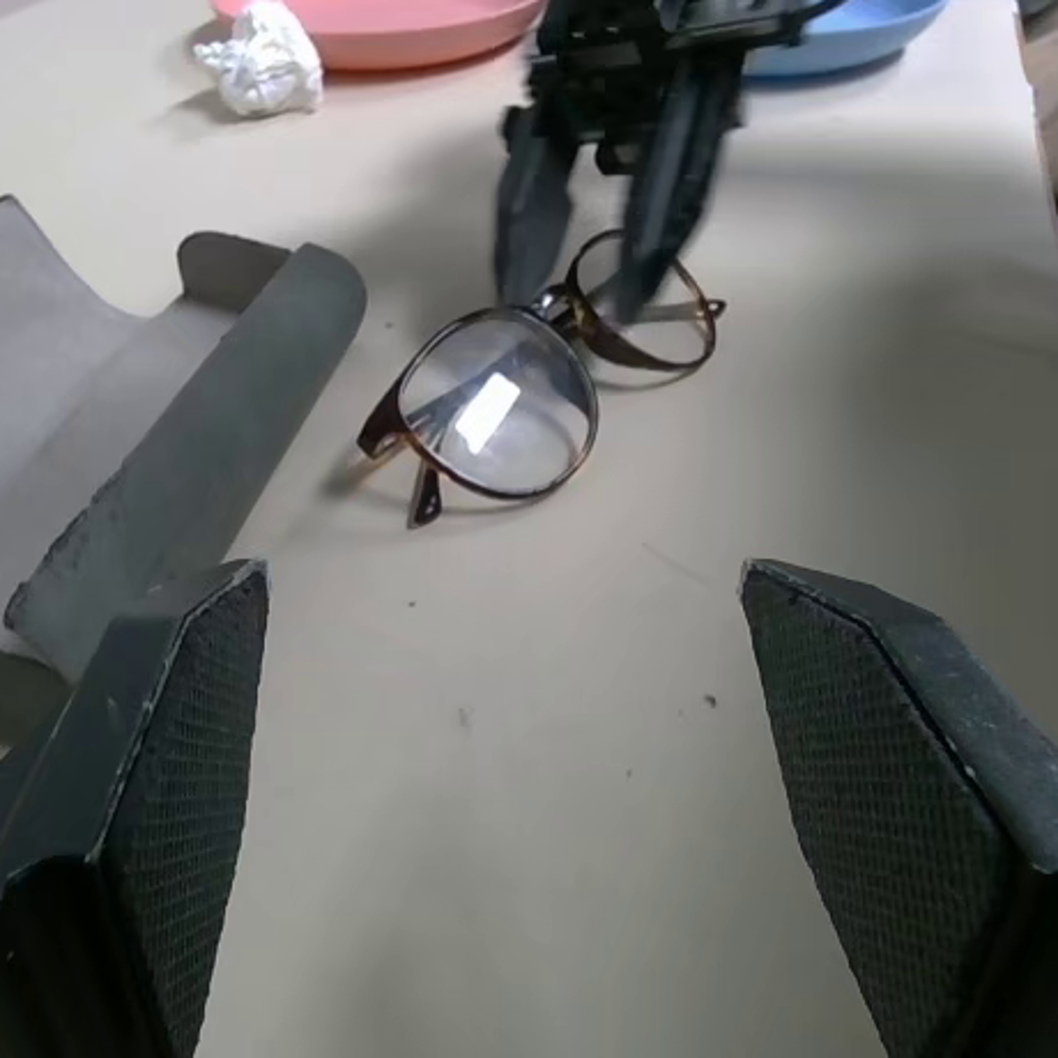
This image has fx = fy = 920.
### how wide is the white tissue near x=265, y=70, more than 6 centimetres? Write 1 for yes and 0 for no.
0

